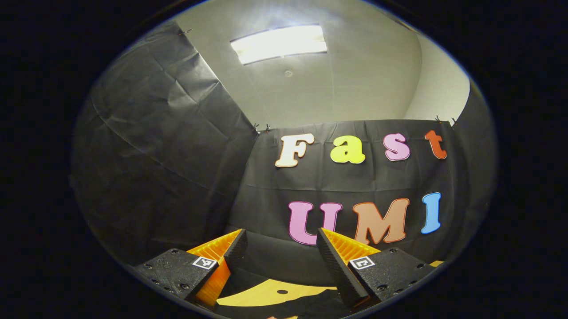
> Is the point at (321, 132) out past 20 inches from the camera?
Yes
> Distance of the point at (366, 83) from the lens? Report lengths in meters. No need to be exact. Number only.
1.18
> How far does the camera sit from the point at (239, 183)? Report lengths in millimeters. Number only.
1033
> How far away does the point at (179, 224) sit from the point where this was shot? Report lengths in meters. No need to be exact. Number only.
0.49
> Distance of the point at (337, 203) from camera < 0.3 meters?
No
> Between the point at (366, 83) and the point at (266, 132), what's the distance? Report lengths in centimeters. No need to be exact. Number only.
132
